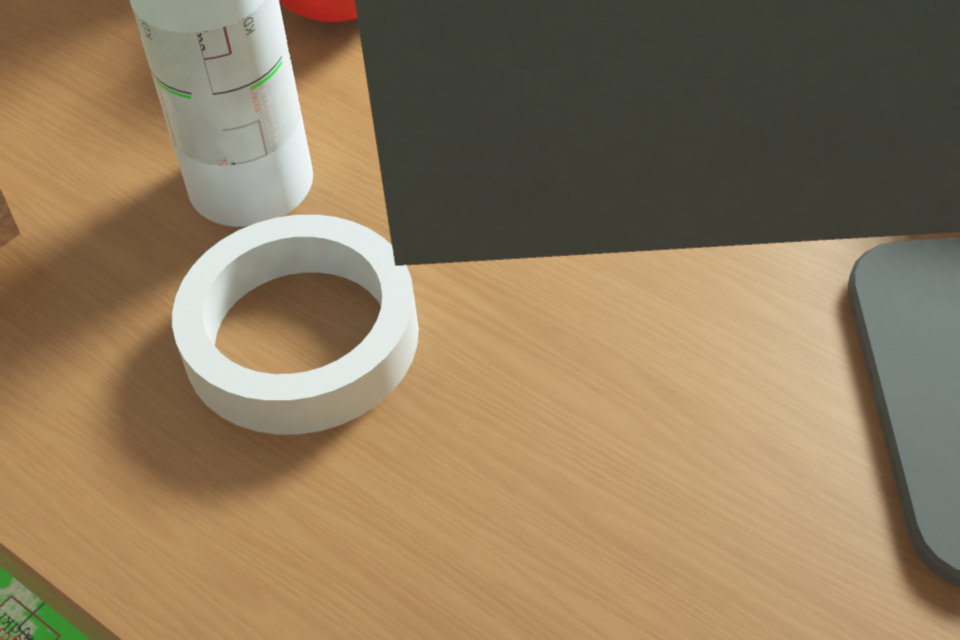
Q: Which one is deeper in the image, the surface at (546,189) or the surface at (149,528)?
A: The surface at (149,528).
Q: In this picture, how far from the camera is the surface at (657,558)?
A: 550 mm.
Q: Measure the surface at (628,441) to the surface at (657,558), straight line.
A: 55 mm.
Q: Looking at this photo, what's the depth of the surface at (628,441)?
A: 585 mm.
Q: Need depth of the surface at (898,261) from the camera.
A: 624 mm.
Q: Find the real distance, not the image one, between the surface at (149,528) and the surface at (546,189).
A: 219 mm.
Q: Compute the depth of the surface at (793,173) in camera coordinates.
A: 474 mm.
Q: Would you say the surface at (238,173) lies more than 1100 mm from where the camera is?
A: Nope.
